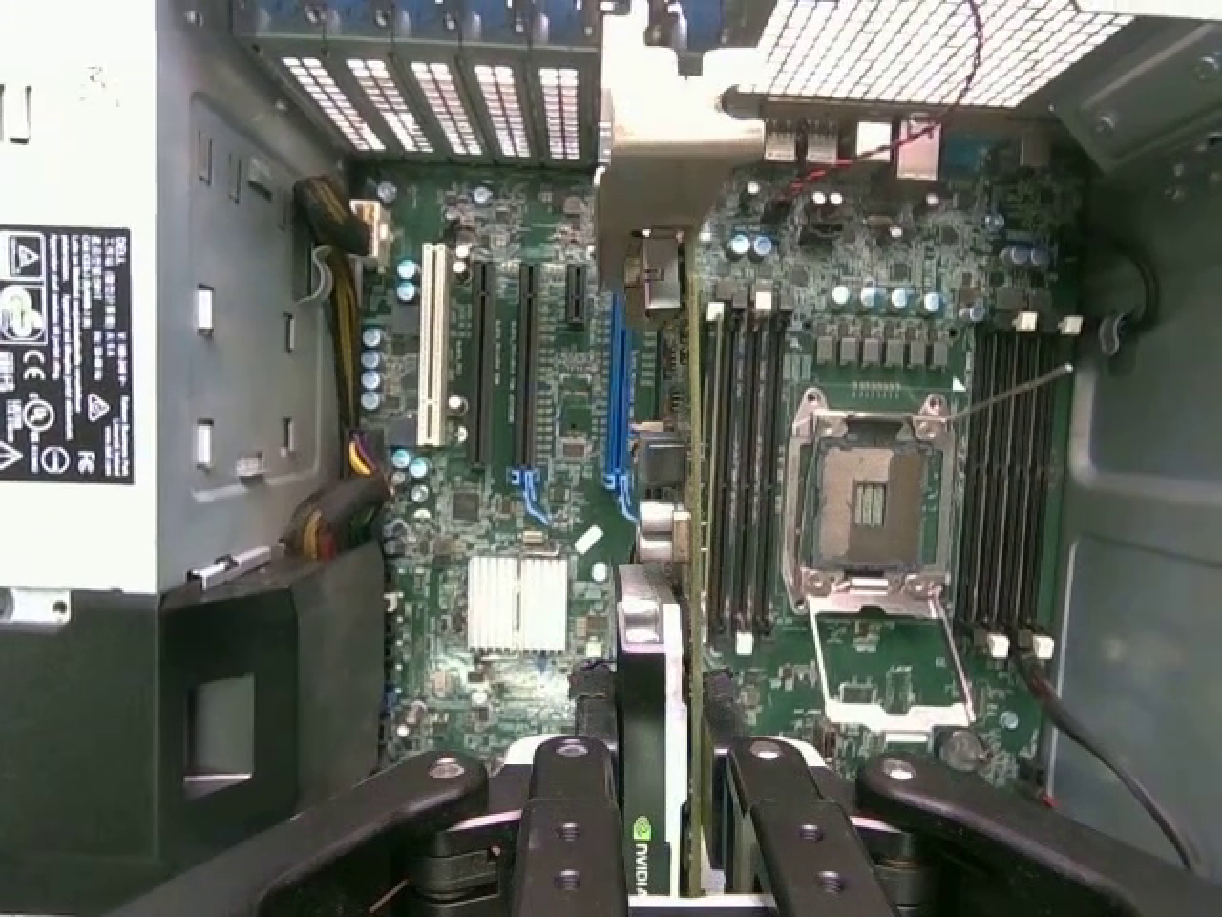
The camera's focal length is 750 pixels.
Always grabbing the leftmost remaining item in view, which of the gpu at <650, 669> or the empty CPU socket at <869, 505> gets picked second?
the empty CPU socket
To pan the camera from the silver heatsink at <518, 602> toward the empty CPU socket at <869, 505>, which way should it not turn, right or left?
left
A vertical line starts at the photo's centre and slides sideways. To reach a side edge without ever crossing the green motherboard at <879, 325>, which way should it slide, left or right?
left
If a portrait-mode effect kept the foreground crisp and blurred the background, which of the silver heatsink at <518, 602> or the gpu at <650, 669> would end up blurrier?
the silver heatsink
